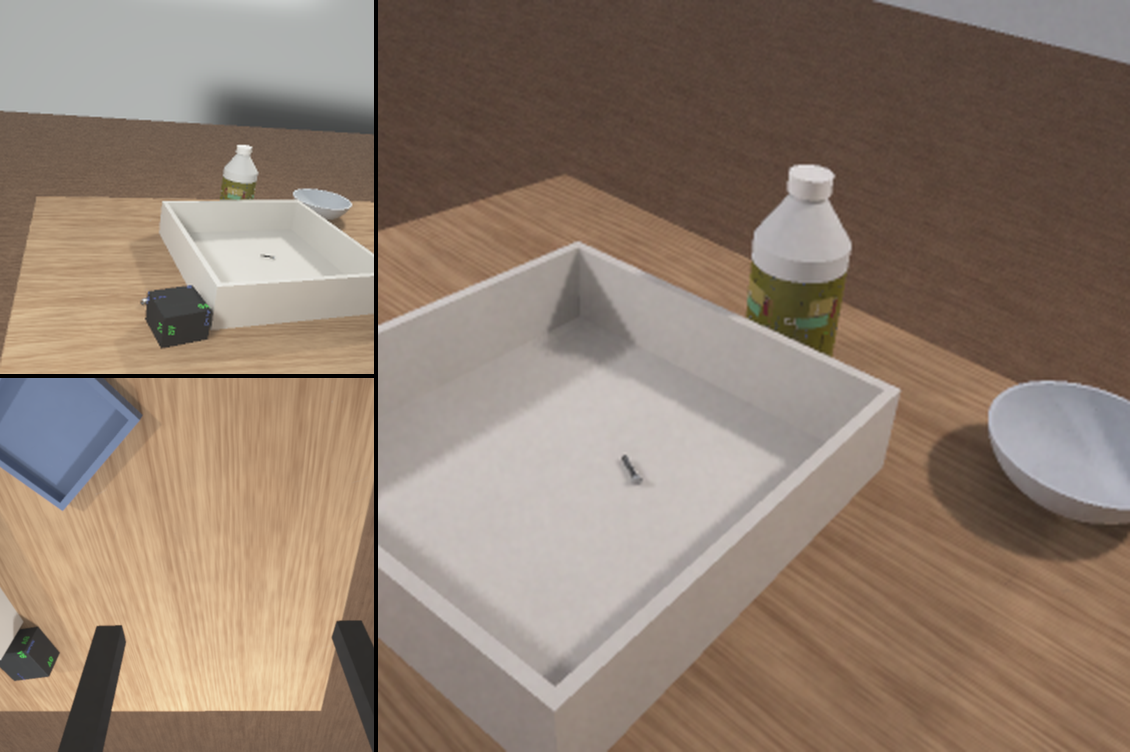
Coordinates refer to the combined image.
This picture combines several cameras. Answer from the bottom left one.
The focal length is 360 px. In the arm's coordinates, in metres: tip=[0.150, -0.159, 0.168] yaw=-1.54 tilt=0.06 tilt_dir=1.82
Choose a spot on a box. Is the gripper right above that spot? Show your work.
Box: pixel (29, 655)
Going straight down, the gripper lands at: (229, 435)
Offset right in the image ≈ -0.270 m
Offset up in the image ≈ -0.289 m
Image right, in the arm's axes = (cos(yaw), sin(yaw)) = (cos(-1.54), sin(-1.54)) = (0.031, -1.000)
Image up, in the arm's axes = (-sin(yaw), cos(yaw)) = (1.000, 0.031)
Move = offset right × image right + offset up × image up = -0.270 × (0.031, -1.000) + (-0.289) × (1.000, 0.031) = (-0.297, 0.261) m
Goal = tip + move = (0.150, -0.159) + (-0.297, 0.261) = (-0.147, 0.102) m
Length of the move = √((-0.297)² + 0.261²) = 0.395 m
Lined up (within 0.02 m)? 0.395 ≥ 0.02, so no
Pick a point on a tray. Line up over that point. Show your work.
Tray: pixel (50, 430)
Going straight down, the gripper lands at: (229, 435)
Offset right in the image ≈ -0.169 m
Offset up in the image ≈ 0.004 m
Image right, in the arm's axes = (cos(yaw), sin(yaw)) = (cos(-1.54), sin(-1.54)) = (0.031, -1.000)
Image up, in the arm's axes = (-sin(yaw), cos(yaw)) = (1.000, 0.031)
Move = offset right × image right + offset up × image up = -0.169 × (0.031, -1.000) + 0.004 × (1.000, 0.031) = (-0.001, 0.169) m
Goal = tip + move = (0.150, -0.159) + (-0.001, 0.169) = (0.149, 0.010) m
Length of the move = √((-0.001)² + 0.169²) = 0.169 m
Lined up to begin with (within 0.02 m)? 0.169 ≥ 0.02, so no
